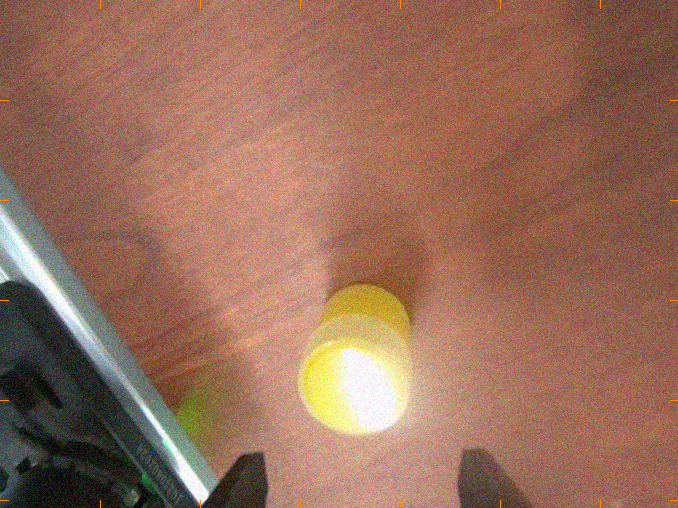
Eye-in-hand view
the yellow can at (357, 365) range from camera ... 10.5 cm
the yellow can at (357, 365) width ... 3.1 cm
